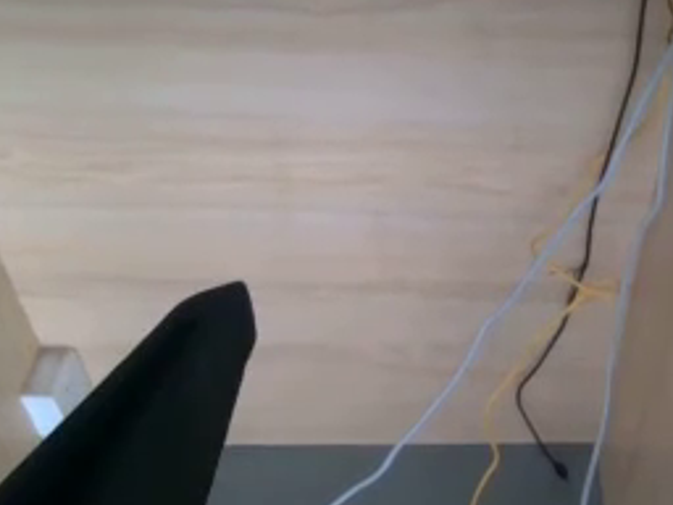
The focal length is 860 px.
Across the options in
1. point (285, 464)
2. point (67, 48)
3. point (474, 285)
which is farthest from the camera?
point (285, 464)

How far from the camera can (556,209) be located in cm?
95.6

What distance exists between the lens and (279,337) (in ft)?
3.758

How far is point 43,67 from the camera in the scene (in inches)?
36.92

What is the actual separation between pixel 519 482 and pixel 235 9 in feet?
2.302

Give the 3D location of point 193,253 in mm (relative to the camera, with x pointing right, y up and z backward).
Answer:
(-152, -6, -1068)

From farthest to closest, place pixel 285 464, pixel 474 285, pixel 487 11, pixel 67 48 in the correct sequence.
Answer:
pixel 285 464, pixel 474 285, pixel 67 48, pixel 487 11

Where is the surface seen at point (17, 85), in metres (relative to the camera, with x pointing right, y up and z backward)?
(-0.292, 0.154, -0.955)

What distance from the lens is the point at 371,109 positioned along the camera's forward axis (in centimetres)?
91.2

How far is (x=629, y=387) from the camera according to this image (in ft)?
3.276

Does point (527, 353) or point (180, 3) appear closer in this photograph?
point (180, 3)

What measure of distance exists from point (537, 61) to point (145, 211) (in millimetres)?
454

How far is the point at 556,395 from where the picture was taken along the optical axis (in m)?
1.150

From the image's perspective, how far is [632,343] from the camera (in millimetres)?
988

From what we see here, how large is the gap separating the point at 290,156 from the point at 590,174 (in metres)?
0.313

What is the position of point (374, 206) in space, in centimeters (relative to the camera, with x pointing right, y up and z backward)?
(4.7, 4.7, -98.9)

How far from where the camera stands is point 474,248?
1009 mm

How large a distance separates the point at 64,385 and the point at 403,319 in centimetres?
41.8

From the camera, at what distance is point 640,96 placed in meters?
0.845

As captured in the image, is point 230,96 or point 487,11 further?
point 230,96

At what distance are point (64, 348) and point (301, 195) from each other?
394 millimetres

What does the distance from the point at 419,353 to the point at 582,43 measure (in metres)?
0.461
